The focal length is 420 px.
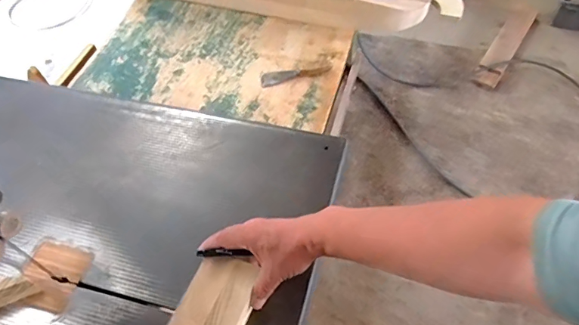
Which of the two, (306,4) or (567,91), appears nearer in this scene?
(306,4)

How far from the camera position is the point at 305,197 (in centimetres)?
66.0

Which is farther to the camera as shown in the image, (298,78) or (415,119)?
(415,119)

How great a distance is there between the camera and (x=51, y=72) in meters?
2.208

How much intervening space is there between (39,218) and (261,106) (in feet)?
1.513

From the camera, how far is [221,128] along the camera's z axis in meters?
0.712

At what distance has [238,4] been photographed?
1118 mm

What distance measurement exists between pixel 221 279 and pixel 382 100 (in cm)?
162.0

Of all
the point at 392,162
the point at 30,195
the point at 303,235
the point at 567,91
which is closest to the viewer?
the point at 303,235

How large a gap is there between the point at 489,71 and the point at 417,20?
123.8 centimetres

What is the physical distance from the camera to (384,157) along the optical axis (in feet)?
5.807

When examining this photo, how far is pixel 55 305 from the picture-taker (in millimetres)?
548

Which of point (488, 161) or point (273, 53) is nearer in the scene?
point (273, 53)

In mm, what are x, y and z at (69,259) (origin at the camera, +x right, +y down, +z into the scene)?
(-307, 135, 585)

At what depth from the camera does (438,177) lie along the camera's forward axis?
67.62 inches

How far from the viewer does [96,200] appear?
0.656 m

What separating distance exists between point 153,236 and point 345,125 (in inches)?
52.98

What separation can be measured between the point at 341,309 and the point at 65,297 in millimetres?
1009

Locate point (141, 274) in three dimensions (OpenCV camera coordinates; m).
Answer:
(-0.200, 0.152, 0.571)

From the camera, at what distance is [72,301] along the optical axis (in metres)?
0.549

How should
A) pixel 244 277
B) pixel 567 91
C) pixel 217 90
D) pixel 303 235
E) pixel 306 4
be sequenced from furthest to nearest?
pixel 567 91
pixel 306 4
pixel 217 90
pixel 244 277
pixel 303 235

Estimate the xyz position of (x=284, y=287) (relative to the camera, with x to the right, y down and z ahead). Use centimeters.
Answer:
(-0.6, 16.4, 55.1)

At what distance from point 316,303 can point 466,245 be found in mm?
1111
